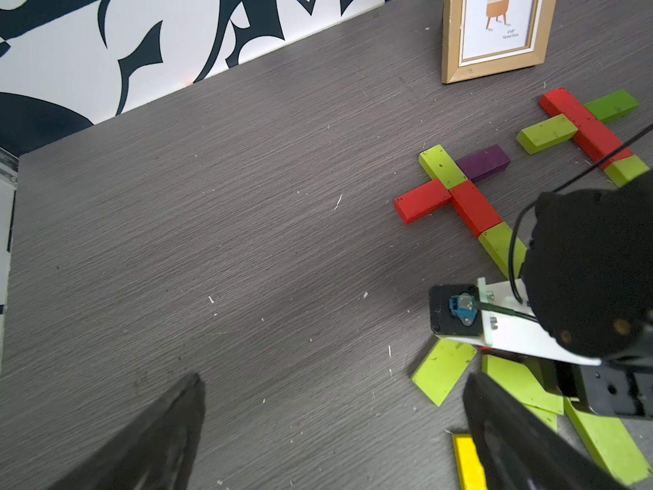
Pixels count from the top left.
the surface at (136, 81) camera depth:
47.8 centimetres.
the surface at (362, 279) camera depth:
30.5 centimetres.
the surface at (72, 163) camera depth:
45.2 centimetres.
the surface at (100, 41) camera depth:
42.7 centimetres.
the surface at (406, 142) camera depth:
37.1 centimetres.
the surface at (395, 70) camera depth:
43.3 centimetres.
